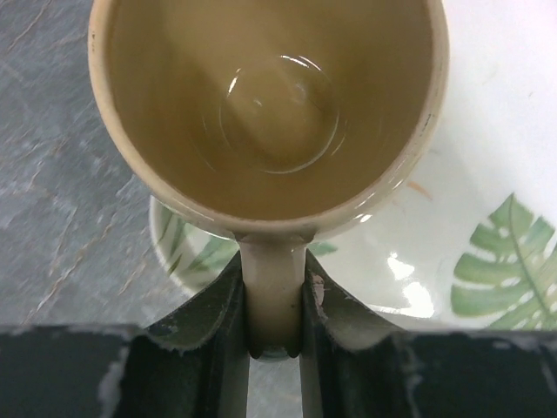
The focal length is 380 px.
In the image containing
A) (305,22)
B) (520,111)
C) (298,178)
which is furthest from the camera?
(520,111)

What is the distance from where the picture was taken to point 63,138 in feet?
0.584

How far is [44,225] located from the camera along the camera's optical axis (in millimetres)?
180

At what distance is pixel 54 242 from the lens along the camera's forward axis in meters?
0.181

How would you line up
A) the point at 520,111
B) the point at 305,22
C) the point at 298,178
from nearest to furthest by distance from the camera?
the point at 305,22, the point at 298,178, the point at 520,111

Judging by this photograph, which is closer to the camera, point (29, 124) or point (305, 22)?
point (305, 22)

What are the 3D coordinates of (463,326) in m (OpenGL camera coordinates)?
(0.093, -0.059, -0.188)

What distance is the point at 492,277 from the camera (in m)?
0.186

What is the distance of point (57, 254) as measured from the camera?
18.1 cm

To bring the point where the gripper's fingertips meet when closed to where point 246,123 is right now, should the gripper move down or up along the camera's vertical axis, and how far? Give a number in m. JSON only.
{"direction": "up", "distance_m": 0.055}

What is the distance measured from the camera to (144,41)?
3.91 inches

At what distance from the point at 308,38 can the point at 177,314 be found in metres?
0.111

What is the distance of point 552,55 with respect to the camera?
0.179 meters

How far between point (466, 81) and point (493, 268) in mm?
92

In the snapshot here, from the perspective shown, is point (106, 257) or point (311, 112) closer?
point (311, 112)

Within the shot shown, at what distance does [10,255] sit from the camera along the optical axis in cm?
18.0

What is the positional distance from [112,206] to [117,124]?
4.19 inches

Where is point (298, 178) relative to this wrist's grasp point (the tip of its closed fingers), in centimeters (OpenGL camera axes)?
(1.0, 3.2, -1.0)

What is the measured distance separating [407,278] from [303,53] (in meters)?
0.115

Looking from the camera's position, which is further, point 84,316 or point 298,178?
point 84,316

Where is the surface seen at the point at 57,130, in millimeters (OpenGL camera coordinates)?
(-105, 37, -178)

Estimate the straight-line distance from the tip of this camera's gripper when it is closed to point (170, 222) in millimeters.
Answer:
54

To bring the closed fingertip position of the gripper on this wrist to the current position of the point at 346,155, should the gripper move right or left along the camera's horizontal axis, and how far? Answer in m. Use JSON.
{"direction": "right", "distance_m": 0.028}

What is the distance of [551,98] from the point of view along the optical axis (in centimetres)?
18.0

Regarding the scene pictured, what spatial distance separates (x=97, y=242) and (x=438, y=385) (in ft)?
0.594

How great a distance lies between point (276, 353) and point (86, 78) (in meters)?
0.154

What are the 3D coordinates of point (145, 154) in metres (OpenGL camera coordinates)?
(-0.032, 0.013, -0.091)
